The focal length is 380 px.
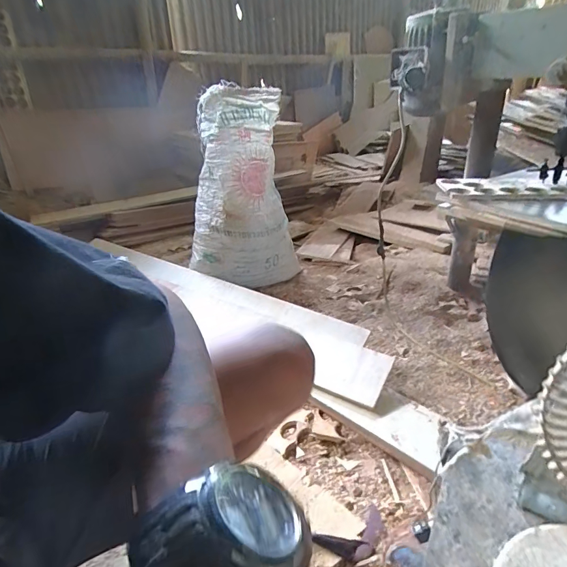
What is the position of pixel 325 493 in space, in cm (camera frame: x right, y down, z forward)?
(8.1, 40.7, 74.1)

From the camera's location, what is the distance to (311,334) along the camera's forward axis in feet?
3.568

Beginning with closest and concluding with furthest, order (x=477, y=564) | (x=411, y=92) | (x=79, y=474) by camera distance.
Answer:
(x=477, y=564) < (x=79, y=474) < (x=411, y=92)

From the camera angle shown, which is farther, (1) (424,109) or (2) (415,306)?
(2) (415,306)

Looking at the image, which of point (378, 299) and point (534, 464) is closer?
point (534, 464)

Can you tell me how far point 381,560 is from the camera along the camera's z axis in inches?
25.26

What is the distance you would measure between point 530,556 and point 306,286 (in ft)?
4.138

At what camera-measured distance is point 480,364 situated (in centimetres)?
111.6

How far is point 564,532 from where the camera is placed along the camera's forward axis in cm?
36.7

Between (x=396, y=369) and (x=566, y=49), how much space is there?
0.905 metres

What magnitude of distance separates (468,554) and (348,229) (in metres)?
1.727

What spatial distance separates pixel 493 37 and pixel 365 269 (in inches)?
33.87

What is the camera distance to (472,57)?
1089 millimetres

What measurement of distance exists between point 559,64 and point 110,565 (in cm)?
143.3

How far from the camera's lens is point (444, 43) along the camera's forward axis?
3.650 ft

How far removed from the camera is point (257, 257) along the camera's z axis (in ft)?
4.534

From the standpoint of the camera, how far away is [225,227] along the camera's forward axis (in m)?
1.303

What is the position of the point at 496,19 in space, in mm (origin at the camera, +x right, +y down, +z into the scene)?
(546, -677, 1015)

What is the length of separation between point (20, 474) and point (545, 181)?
4.307 ft

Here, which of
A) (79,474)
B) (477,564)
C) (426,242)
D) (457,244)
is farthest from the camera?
(426,242)

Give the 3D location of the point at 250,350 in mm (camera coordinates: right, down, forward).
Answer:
(-33, 66, 377)

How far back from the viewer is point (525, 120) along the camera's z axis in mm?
2281
